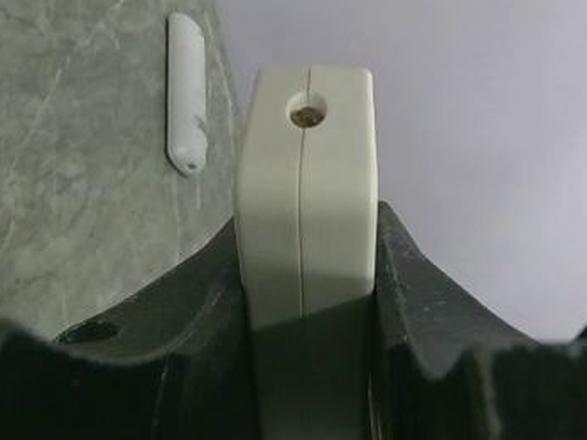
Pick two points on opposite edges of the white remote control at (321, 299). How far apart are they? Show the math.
Real span ≈ 1.7 cm
Endpoints: (247, 299), (370, 299)
Span in the image = 370 - 247 = 123 px
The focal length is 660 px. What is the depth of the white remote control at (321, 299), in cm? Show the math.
Distance = focal length * real span / span in the image = 660 * 1.7 / 123 = 9.1 cm
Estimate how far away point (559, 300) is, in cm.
77.9
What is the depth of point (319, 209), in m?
0.09
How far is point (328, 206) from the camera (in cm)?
8.5
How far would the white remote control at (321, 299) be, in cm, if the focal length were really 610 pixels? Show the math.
Distance = focal length * real span / span in the image = 610 * 1.7 / 123 = 8.4 cm
